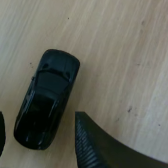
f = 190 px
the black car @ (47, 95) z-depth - 12.1 centimetres
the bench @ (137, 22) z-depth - 14.2 centimetres
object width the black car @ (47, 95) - 2.7 centimetres
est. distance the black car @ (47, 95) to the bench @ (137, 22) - 8.8 centimetres
